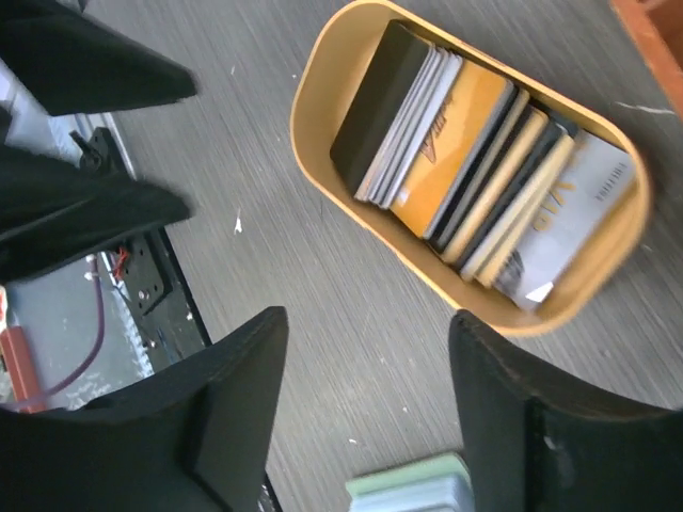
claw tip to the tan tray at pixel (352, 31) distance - 6.8 in.
